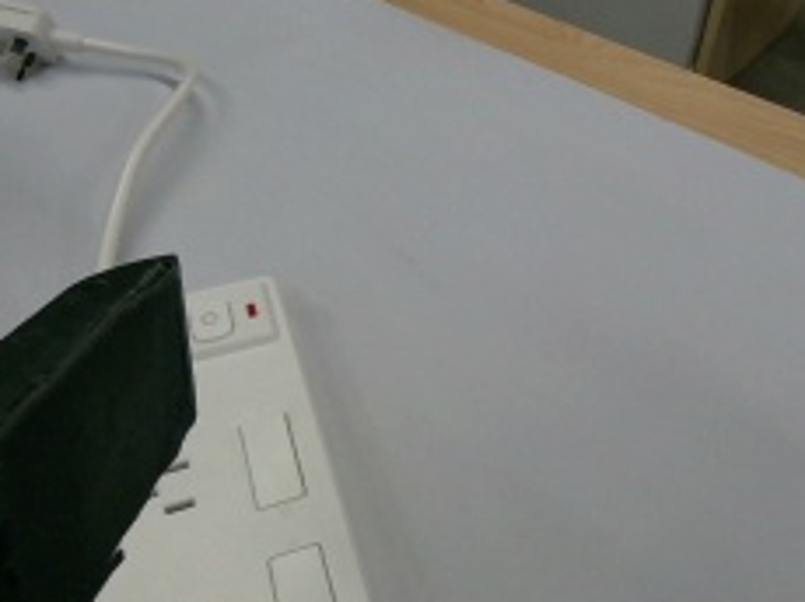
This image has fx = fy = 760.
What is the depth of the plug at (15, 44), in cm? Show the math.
Physical size: about 4.2 cm
Edge pixels: (15, 1), (15, 78)
Size in pixels = 78 - 1 = 77 px
Distance from the camera = focal length * physical size / size in pixels = 760 * 4.2 / 77 = 41.5 cm
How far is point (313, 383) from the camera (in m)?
0.267
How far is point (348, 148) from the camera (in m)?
0.374
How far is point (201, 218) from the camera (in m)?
0.331
